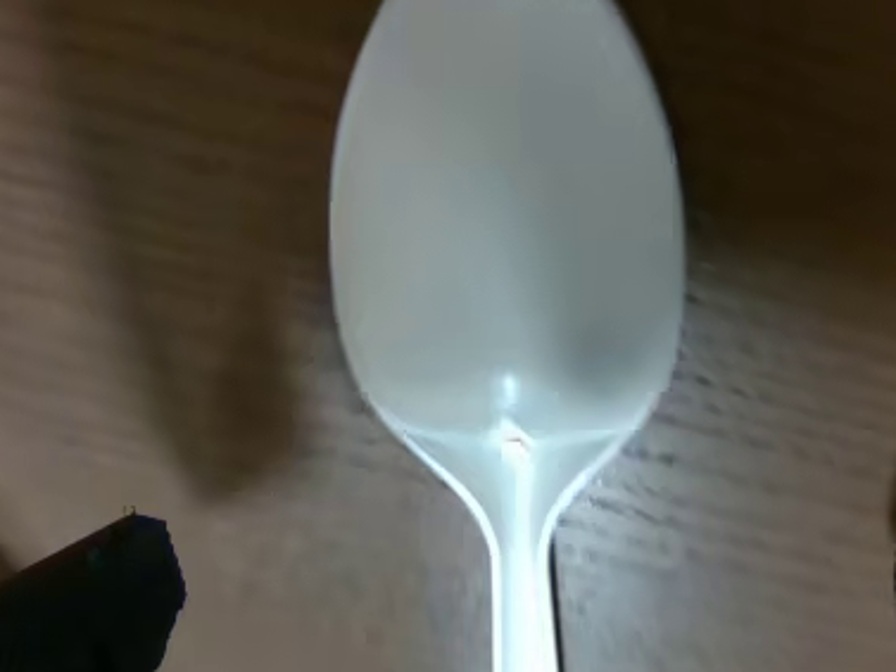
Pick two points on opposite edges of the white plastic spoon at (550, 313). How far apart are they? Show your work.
Physical size ≈ 3.8 cm
Edges: (336, 313), (680, 313)
Size in pixels = 680 − 336 = 344 px
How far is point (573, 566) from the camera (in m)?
0.11
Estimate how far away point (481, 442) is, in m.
0.09
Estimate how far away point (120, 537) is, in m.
0.09
